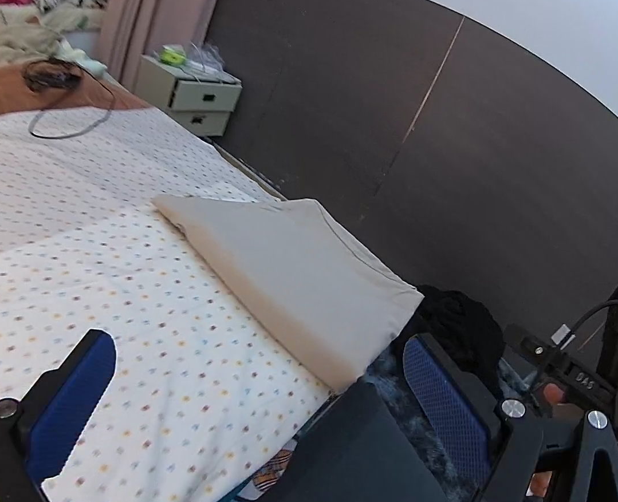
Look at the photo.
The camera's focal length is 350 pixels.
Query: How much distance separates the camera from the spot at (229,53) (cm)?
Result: 166.4 centimetres
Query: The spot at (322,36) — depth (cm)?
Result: 140.4 centimetres
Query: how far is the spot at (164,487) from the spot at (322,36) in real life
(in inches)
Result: 65.7 inches
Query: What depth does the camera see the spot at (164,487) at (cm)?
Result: 25.4 centimetres
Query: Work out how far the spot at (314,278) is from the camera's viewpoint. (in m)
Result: 0.562 metres
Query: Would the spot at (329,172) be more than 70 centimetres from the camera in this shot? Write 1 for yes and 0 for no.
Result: 1
